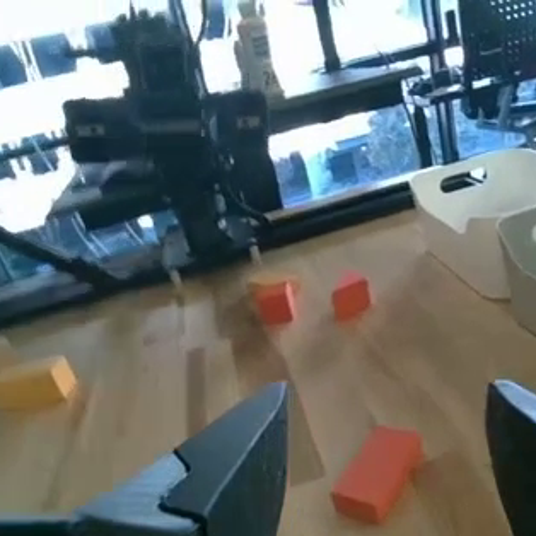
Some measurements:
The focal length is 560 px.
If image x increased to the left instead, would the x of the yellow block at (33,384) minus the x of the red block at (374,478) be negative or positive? positive
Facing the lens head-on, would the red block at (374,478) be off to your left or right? left
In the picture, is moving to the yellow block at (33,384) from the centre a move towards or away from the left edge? towards
